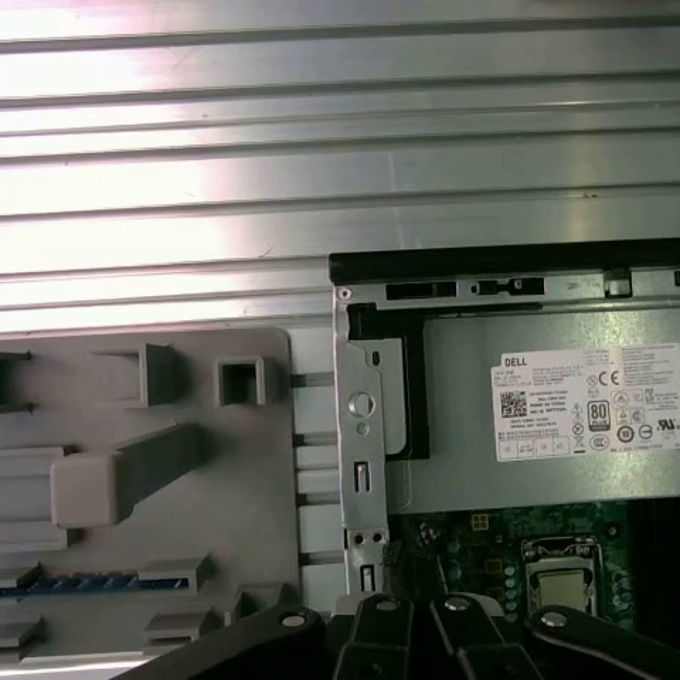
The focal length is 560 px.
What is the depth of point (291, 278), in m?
0.381
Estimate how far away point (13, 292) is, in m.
0.377
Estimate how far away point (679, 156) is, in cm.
39.0
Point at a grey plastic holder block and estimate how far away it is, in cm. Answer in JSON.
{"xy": [98, 488], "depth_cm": 23.0}
